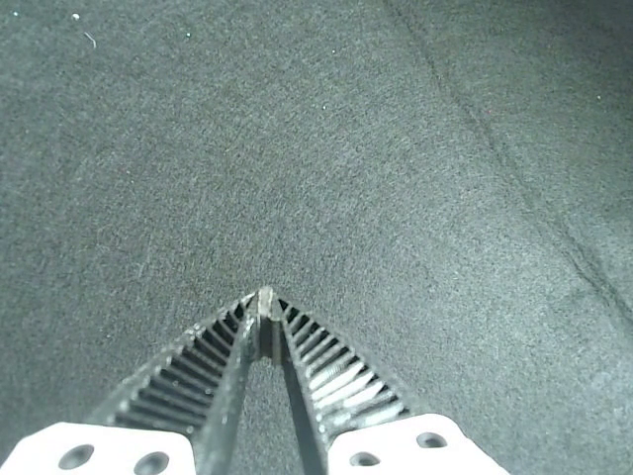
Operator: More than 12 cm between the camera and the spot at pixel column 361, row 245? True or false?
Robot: true
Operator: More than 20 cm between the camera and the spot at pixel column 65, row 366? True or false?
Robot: false
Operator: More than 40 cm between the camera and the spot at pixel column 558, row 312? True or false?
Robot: false
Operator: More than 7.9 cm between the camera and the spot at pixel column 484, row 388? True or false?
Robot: true
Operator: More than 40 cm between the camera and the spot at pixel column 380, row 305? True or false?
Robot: false
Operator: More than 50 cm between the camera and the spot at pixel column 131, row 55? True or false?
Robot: false
